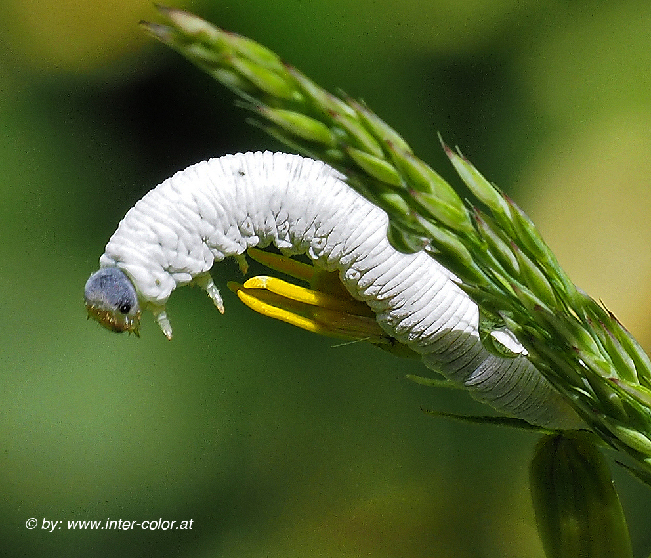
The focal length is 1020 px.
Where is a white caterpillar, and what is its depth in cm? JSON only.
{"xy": [321, 234], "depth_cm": 3.7}
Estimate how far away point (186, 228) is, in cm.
3.6
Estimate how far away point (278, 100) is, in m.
0.030
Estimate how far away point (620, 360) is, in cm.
3.5
